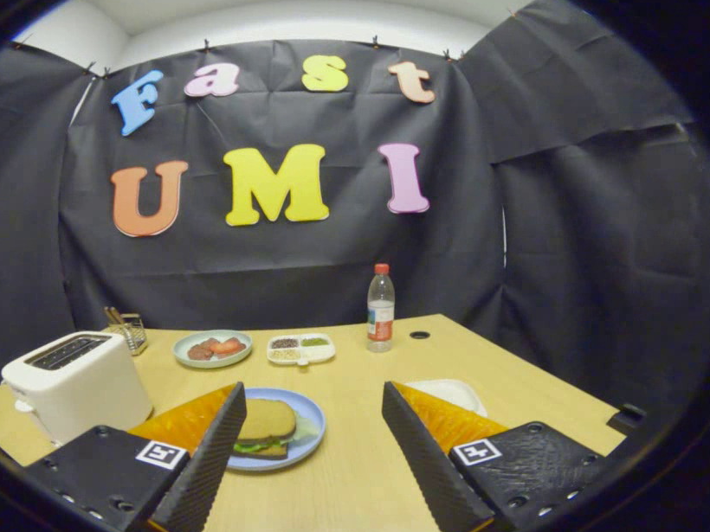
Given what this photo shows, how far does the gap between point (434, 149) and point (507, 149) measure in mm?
355

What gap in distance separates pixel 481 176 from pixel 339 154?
631 mm

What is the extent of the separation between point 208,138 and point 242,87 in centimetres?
30.7

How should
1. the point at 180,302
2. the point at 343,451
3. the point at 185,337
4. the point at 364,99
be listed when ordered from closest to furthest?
the point at 343,451, the point at 185,337, the point at 180,302, the point at 364,99

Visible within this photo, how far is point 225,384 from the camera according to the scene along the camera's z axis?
0.456 m

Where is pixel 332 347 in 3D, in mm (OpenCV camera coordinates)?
(-50, 226, 648)

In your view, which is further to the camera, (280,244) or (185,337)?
(280,244)

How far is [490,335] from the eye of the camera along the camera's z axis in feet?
3.865

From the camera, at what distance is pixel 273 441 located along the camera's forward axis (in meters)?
0.277

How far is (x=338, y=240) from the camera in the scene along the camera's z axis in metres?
0.989

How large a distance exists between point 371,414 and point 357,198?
2.720 feet

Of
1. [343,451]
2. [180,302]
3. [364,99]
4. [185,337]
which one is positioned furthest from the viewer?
[364,99]

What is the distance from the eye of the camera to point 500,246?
1128 mm

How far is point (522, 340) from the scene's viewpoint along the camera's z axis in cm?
103.3

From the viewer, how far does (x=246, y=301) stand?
35.68 inches

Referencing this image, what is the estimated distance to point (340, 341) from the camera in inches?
28.69

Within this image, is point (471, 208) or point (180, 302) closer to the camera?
point (180, 302)

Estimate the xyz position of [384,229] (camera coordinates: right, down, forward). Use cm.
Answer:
(11.0, -15.4, 102.9)

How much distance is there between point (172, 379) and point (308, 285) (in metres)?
0.599

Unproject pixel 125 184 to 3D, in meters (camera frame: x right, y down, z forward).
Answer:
(-0.857, -0.362, 0.746)

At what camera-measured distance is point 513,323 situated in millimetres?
1107

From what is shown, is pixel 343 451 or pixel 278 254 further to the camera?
pixel 278 254

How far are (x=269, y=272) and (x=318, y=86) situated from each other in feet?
2.938
